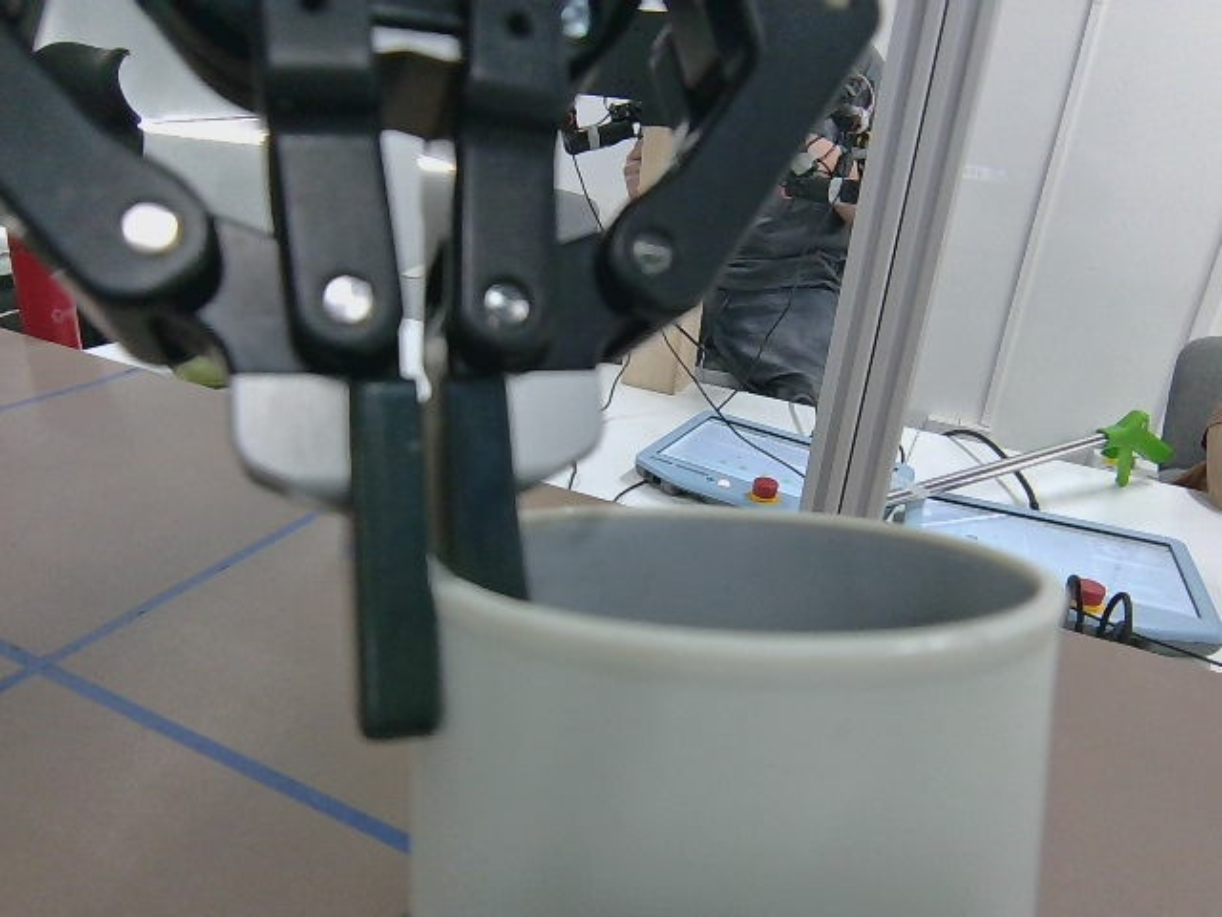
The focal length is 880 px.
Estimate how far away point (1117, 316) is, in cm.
226.6
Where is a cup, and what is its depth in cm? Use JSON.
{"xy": [745, 744], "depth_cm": 9.1}
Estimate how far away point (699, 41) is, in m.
0.12
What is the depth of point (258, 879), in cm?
40.5
